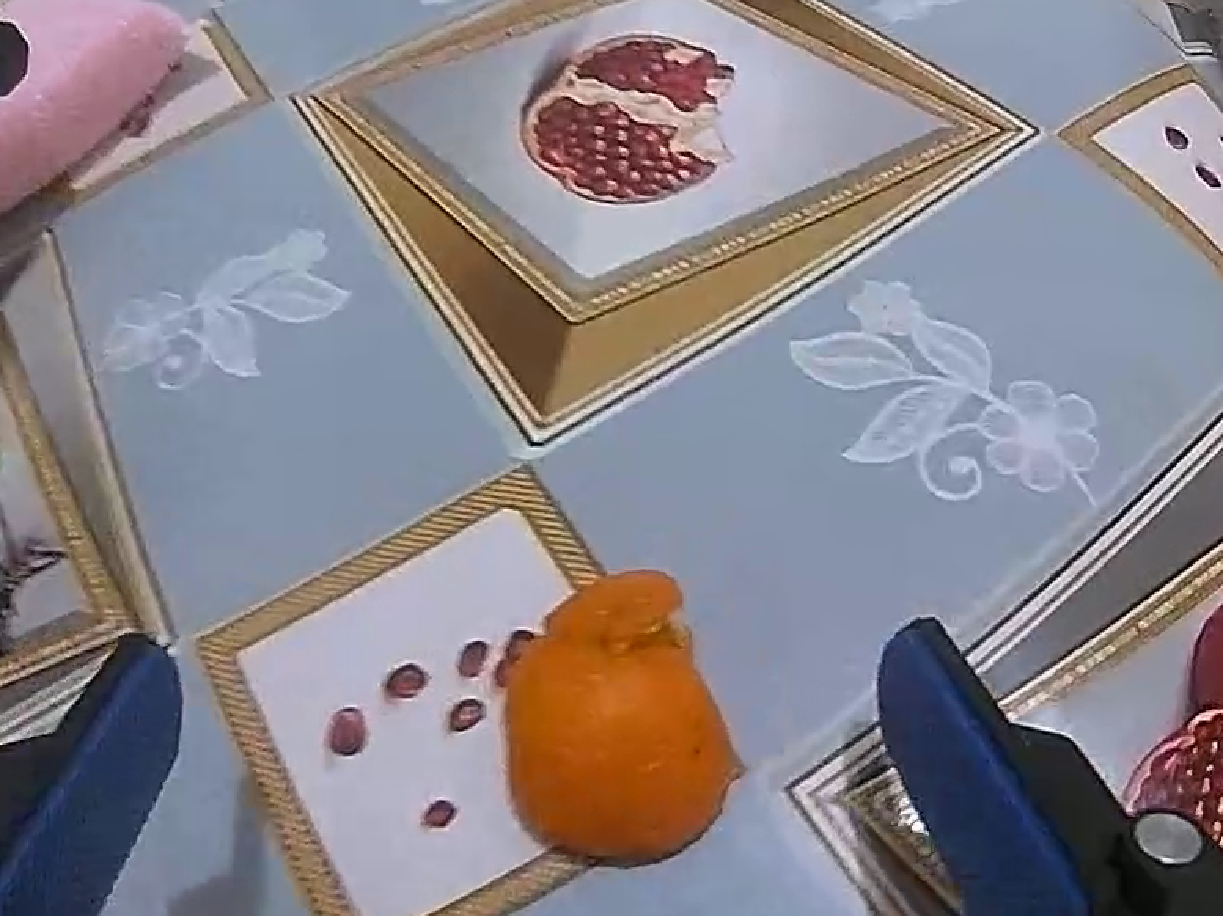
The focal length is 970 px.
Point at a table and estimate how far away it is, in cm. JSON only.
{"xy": [249, 275], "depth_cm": 21.3}
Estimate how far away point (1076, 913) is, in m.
0.062
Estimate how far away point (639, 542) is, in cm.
15.9
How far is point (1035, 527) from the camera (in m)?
0.144
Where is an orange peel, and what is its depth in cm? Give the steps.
Location: (610, 718)
Opposite edges: (505, 761), (710, 690)
Apparent span = sqrt((710 - 505)**2 + (761 - 690)**2) = 217 px
Actual span ~ 3.0 cm
Depth = focal length * actual span / apparent span = 970 * 3.0 / 217 = 13.4 cm
